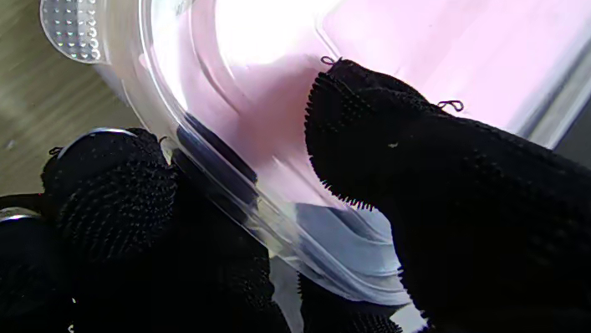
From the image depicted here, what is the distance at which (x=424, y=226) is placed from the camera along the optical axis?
0.230 ft

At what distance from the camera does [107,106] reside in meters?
0.188

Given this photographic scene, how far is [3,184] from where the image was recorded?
0.620 ft

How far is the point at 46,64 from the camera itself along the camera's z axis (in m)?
0.158

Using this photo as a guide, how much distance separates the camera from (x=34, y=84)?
0.532 ft

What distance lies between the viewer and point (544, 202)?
60 mm

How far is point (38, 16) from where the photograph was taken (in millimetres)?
144

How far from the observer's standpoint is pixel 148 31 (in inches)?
3.93

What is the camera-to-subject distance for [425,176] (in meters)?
0.070
